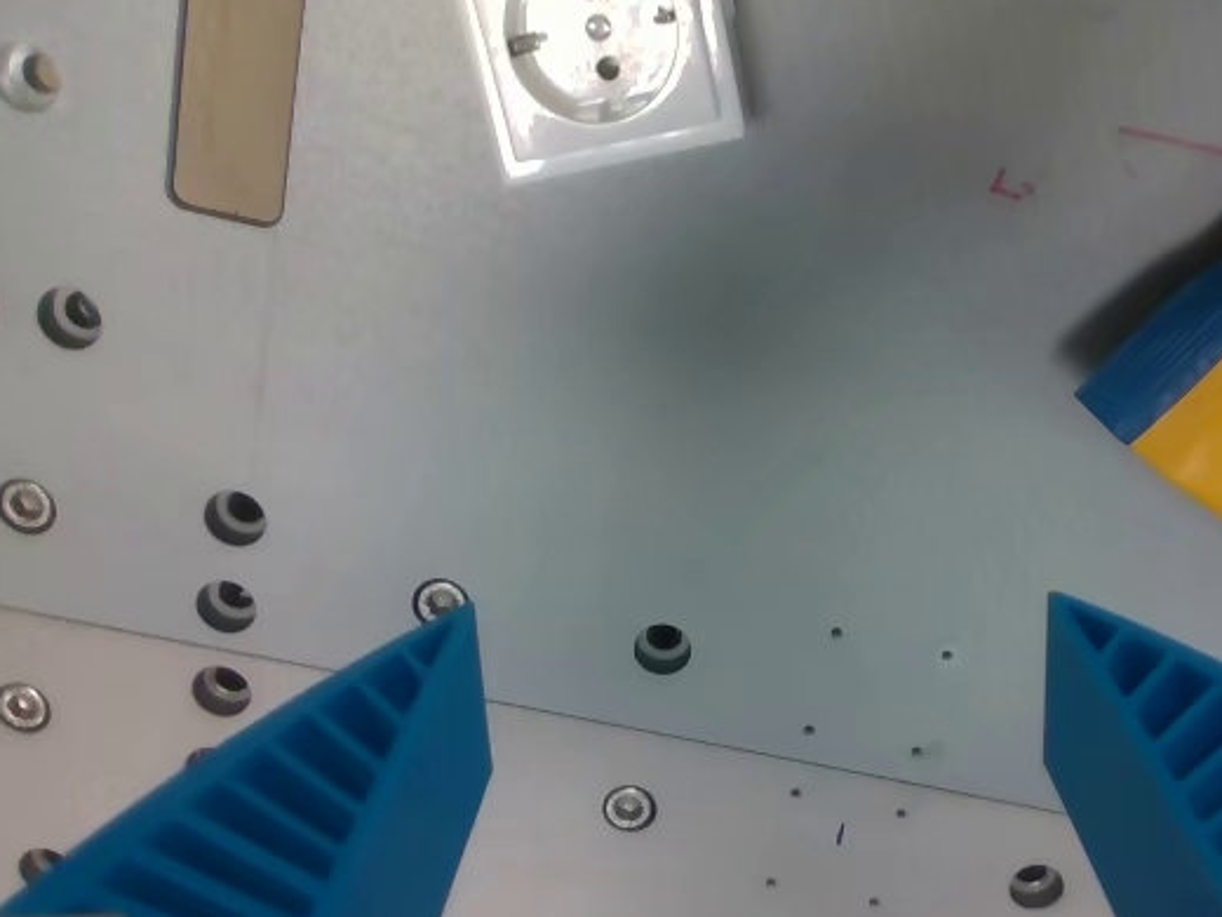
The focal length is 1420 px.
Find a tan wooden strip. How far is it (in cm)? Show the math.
Pixel: (233, 71)
Edges: (175, 79), (294, 91)
Size in the image = √((294 - 175)² + (91 - 79)²) = 120 px
Real size ≈ 3.2 cm
Depth = focal length · real size / size in the image = 1420 · 3.2 / 120 = 37.9 cm
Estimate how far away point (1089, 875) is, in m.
0.487
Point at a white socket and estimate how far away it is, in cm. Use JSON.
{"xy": [600, 45], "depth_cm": 35.0}
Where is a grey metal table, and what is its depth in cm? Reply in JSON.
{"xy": [767, 353], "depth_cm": 41.6}
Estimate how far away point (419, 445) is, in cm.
42.6
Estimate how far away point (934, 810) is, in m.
0.477
